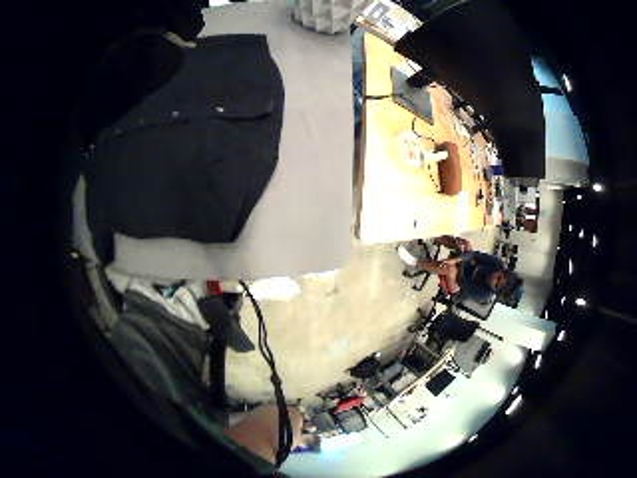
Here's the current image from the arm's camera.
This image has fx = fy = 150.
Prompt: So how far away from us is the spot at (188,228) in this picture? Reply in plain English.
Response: The range from the camera to the spot at (188,228) is 7.8 inches.

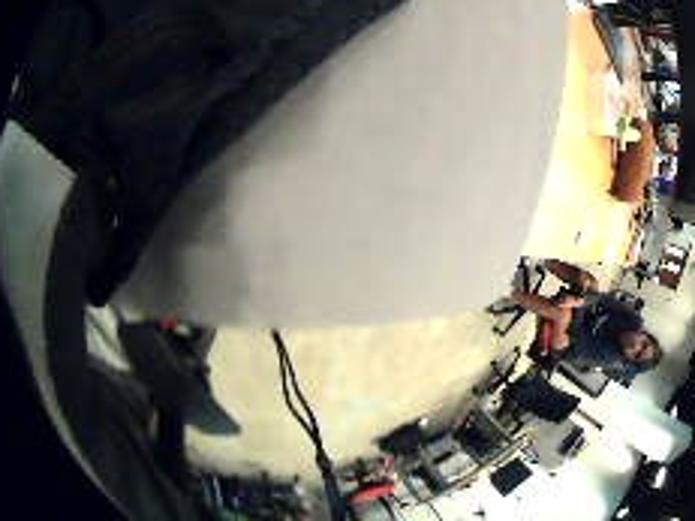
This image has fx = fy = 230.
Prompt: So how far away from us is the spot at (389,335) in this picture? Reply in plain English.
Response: The range from the camera to the spot at (389,335) is 56.5 inches.

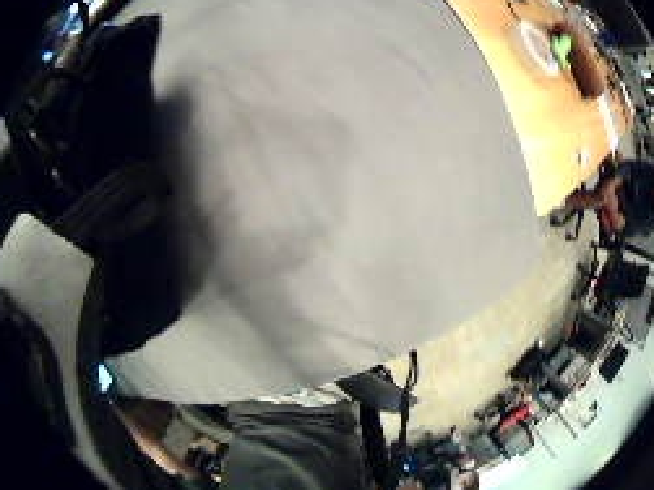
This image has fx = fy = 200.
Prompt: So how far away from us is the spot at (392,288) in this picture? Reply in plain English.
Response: The range from the camera to the spot at (392,288) is 8.5 inches.

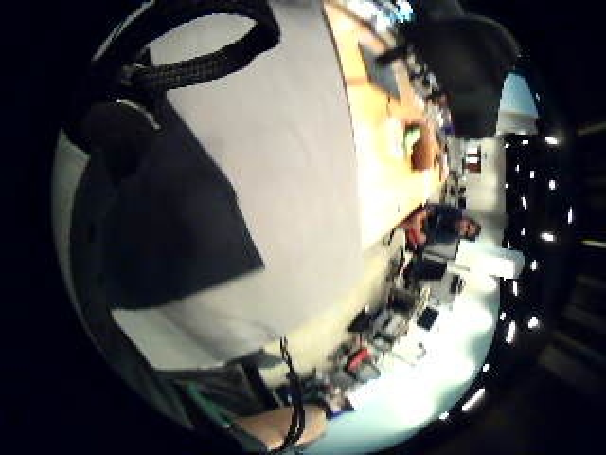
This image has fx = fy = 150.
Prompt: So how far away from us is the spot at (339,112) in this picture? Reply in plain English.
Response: The range from the camera to the spot at (339,112) is 8.4 inches.

